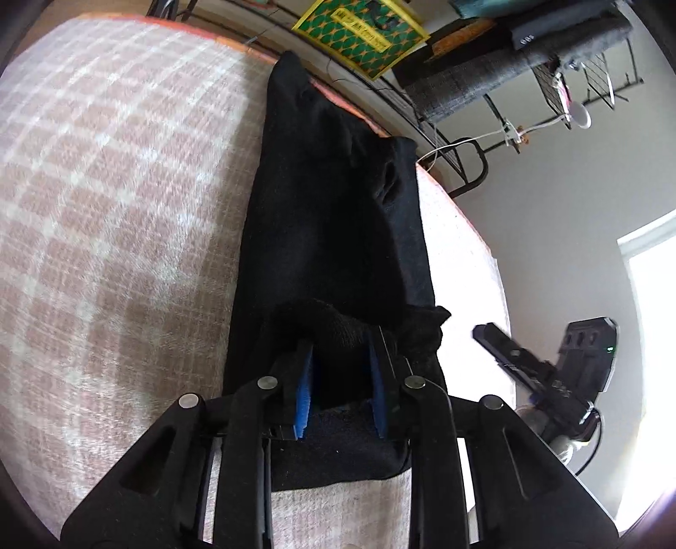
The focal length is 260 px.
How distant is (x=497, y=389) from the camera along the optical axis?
0.42m

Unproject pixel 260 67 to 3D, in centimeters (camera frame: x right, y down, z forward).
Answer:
(-9.8, -25.8, 24.9)

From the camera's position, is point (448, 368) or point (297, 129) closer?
point (297, 129)

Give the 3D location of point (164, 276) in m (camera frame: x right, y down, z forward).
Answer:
(-0.108, 0.005, 0.138)

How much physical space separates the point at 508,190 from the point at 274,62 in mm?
1426

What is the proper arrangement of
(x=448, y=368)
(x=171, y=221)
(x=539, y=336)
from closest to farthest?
(x=171, y=221), (x=448, y=368), (x=539, y=336)

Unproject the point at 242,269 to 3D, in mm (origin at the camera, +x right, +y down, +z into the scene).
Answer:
(-61, 1, 162)

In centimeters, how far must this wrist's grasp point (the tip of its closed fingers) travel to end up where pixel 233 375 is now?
6.9

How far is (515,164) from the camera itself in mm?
1184

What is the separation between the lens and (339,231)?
0.693ft

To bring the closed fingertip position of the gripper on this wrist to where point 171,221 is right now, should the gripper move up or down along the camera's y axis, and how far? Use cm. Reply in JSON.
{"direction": "up", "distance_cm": 6.7}

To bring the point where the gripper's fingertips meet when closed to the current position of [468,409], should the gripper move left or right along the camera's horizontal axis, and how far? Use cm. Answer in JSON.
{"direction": "right", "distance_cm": 4.3}

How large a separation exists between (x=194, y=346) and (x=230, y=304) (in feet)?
0.12

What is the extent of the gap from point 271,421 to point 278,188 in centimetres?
16.7

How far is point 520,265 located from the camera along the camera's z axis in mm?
1069

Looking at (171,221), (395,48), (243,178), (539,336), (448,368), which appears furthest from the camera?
(539,336)

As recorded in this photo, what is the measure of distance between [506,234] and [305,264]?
1.37m

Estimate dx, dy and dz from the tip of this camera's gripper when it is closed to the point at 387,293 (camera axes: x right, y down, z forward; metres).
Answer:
(0.036, -0.017, 0.054)

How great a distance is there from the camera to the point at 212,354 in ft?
0.47

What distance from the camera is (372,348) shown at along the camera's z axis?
101 mm

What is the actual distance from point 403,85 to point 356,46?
22.3 cm

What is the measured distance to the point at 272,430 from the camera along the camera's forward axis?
2.55 inches

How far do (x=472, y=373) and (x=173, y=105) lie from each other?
1.741 feet

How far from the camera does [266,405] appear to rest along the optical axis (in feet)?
0.23

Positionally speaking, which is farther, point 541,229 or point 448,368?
point 541,229

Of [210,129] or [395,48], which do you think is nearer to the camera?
[210,129]

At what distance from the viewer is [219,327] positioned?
0.500 feet
